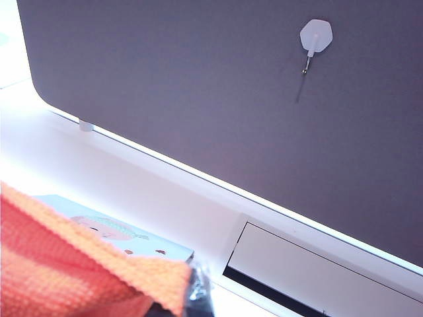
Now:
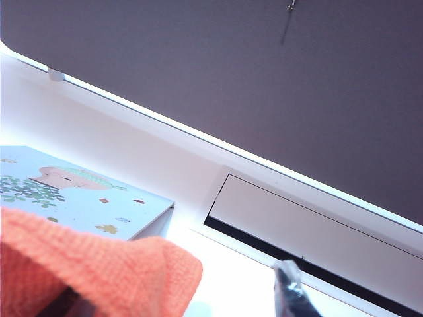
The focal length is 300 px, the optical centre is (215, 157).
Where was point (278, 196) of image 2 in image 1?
[296, 245]
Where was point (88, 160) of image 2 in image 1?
[112, 208]
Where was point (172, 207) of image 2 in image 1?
[192, 256]
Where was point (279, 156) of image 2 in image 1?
[297, 204]
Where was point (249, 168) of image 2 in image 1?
[267, 215]
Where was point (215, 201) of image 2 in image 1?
[233, 251]
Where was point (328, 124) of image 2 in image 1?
[344, 176]
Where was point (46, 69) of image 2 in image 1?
[77, 121]
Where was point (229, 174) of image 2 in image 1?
[247, 222]
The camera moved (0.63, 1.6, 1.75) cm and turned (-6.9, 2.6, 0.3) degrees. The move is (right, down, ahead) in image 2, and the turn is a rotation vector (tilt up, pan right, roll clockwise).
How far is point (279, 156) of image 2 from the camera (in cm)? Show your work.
In image 1: (297, 204)
Lens distortion: small
Without the rotation = (297, 204) rotated by (6.9, -2.6, -0.3) degrees = (282, 167)
Parallax in y = 167 - 156 = 11 px
Pixels from centre = 167 - 157 = 10 px
Depth = (focal length · move down - pixels from centre · move ahead) / parallax = (300 · 1.6 - 10 · 1.75) / 11 = (480 - 17.5) / 11 = 462.5 / 11 = 42.0 cm
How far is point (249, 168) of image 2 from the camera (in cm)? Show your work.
In image 1: (267, 215)
Lens distortion: small
Without the rotation = (267, 215) rotated by (6.9, -2.6, -0.3) degrees = (253, 178)
Parallax in y = 178 - 168 = 10 px
Pixels from centre = 178 - 157 = 21 px
Depth = (focal length · move down - pixels from centre · move ahead) / parallax = (300 · 1.6 - 21 · 1.75) / 10 = (480 - 36.75) / 10 = 443.25 / 10 = 44.3 cm
